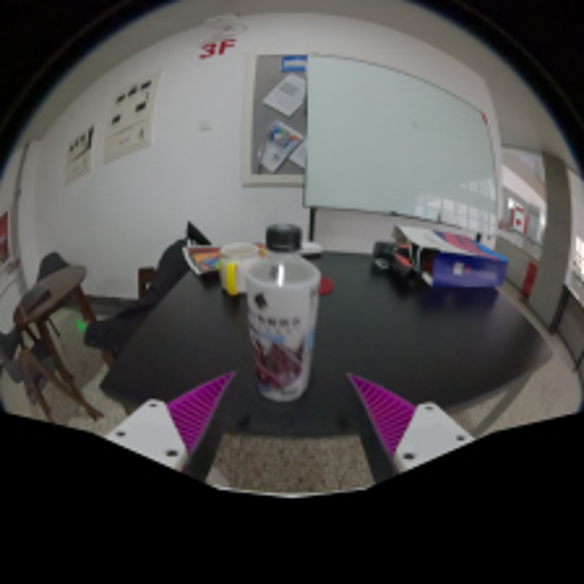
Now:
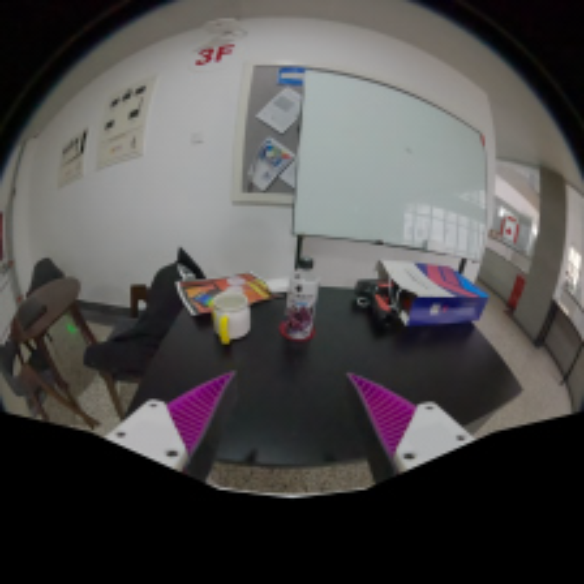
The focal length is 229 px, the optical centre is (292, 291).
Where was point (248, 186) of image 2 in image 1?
[258, 168]
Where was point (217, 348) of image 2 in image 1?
[223, 302]
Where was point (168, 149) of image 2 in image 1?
[176, 138]
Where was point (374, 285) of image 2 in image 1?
[392, 246]
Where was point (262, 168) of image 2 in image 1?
[270, 150]
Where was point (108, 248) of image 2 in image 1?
[116, 240]
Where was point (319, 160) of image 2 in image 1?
[327, 134]
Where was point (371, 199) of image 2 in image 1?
[382, 171]
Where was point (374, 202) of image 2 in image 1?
[385, 174]
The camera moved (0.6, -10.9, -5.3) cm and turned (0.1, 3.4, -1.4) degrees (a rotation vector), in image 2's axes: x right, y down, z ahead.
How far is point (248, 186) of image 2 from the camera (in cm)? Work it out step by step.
Match in image 1: (258, 168)
Lens distortion: too large to triangulate
Depth by eye ≈ 128.8 cm
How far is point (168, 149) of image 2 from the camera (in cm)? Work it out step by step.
Match in image 1: (176, 138)
Lens distortion: too large to triangulate
Depth by eye ≈ 112.9 cm
